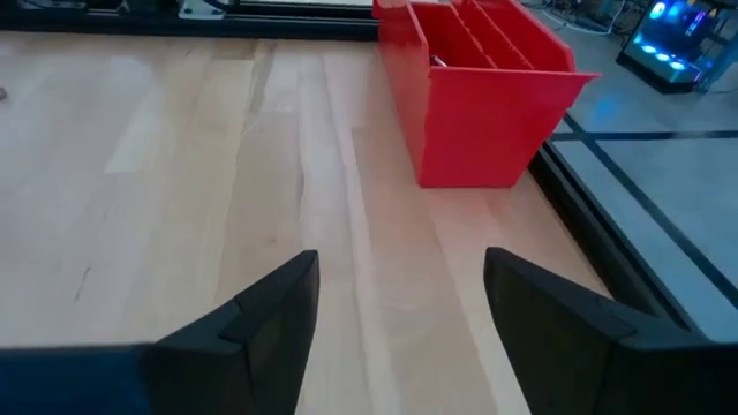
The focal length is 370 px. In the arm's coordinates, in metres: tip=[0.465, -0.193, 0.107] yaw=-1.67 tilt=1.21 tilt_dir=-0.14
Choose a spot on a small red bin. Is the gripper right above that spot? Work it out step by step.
Small red bin: at (482, 105)
Where the gripper would land: (367, 411)
Error right in the image ≈ 0.063 m
Error up in the image ≈ 0.147 m
Image right, in the arm's axes = (cos(yaw), sin(yaw)) = (cos(-1.67), sin(-1.67)) = (-0.099, -0.995)
Image up, in the arm's axes = (-sin(yaw), cos(yaw)) = (0.995, -0.099)
Move = error right * image right + error up * image up = 0.063 * (-0.099, -0.995) + 0.147 * (0.995, -0.099) = (0.140, -0.077) m
Goal = tip + move = (0.465, -0.193) + (0.140, -0.077) = (0.605, -0.270) m
Length of the move = sqrt(0.140^2 + (-0.077)^2) = 0.160 m
Lined up (within 0.02 m)? 0.160 >= 0.02, so no
